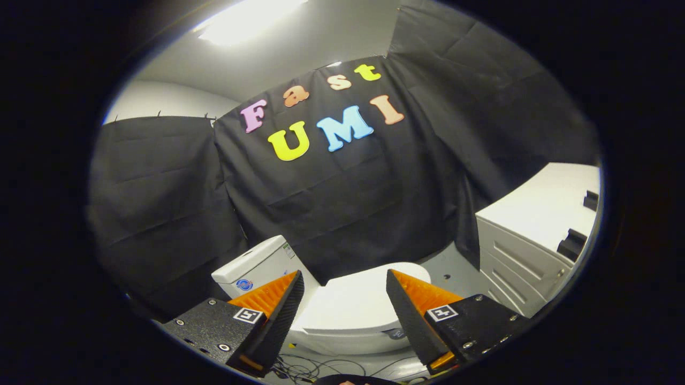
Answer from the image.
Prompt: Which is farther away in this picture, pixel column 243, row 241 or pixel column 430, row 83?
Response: pixel column 243, row 241

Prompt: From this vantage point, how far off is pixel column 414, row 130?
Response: 1.125m

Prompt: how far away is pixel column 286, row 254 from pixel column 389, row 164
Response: 0.935m

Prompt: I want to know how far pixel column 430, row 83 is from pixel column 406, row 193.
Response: 0.945m

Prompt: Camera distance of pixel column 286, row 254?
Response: 0.612m

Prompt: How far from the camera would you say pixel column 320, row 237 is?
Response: 1.196m

